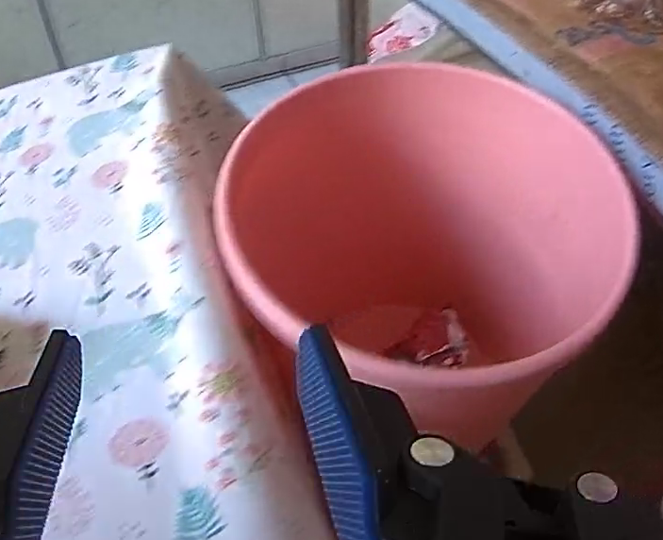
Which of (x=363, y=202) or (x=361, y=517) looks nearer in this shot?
(x=361, y=517)

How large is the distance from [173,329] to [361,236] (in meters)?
0.21

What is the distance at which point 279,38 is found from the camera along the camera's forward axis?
3.626 ft

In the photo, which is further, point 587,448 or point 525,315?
point 587,448

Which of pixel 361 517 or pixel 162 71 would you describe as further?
pixel 162 71

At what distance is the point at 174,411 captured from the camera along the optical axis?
0.723ft

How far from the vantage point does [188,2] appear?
0.96 metres

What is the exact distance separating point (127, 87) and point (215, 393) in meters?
0.24

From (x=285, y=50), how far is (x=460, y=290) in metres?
0.84

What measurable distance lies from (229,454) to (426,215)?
265mm

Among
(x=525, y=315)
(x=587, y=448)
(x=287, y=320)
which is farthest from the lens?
(x=587, y=448)

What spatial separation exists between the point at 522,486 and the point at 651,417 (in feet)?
1.69

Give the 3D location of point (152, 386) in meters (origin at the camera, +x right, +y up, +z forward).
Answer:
(-0.072, -0.049, 0.228)

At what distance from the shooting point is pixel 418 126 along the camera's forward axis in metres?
0.37

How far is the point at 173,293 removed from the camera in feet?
0.83

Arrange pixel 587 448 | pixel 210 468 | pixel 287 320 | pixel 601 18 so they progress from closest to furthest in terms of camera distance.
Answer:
pixel 210 468 < pixel 287 320 < pixel 601 18 < pixel 587 448

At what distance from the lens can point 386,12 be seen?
45.51 inches

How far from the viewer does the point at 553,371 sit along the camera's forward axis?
231mm

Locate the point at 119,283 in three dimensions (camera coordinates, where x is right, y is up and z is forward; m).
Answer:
(-0.100, -0.008, 0.263)

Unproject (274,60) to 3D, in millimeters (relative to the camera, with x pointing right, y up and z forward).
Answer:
(-107, 428, 1140)

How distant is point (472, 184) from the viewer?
1.291 ft

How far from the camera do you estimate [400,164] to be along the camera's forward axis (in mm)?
390
